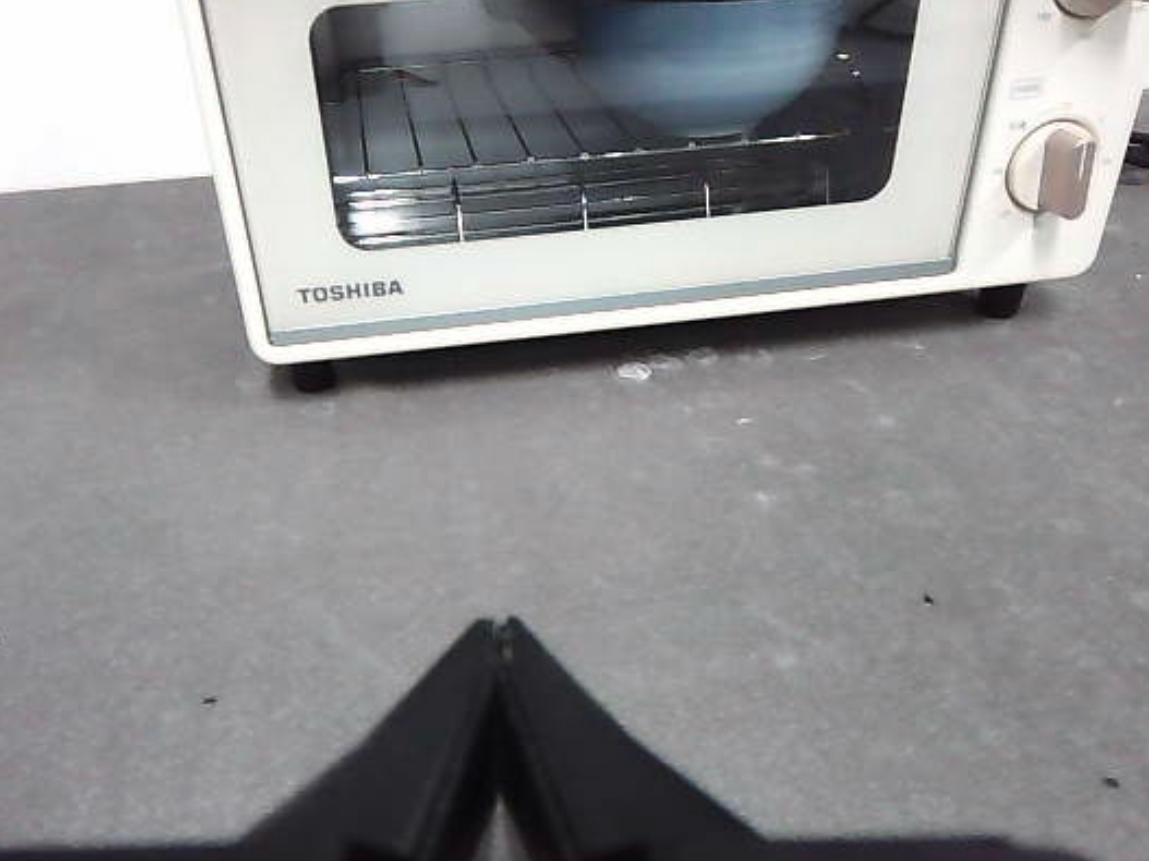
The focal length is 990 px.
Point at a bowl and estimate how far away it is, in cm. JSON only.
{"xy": [703, 53], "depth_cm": 35.7}
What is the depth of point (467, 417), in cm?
40.3
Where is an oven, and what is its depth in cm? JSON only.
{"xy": [652, 253], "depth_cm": 39.9}
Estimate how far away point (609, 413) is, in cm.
39.9
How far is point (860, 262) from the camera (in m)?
0.412
